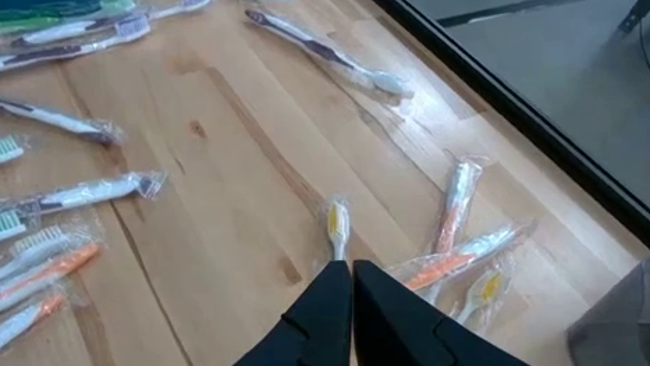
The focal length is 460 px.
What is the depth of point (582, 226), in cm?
37.6
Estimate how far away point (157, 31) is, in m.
0.43
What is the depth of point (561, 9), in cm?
260.8
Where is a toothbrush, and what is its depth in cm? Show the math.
Position in the image: (384, 82)
Edge pixels: (245, 11), (413, 95)
Apparent size = sqrt((413 - 245)^2 + (95 - 11)^2) = 188 px
Actual size: about 19.3 cm
Depth = focal length * actual size / apparent size = 460 * 19.3 / 188 = 47.2 cm
